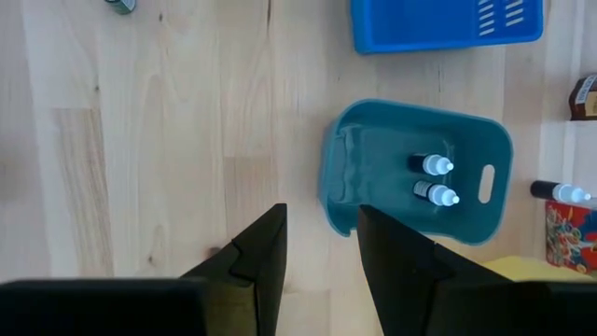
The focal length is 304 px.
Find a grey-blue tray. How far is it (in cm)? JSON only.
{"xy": [374, 159], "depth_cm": 28.6}
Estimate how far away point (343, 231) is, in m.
0.229
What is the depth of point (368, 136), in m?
0.282
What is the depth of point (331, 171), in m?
0.278
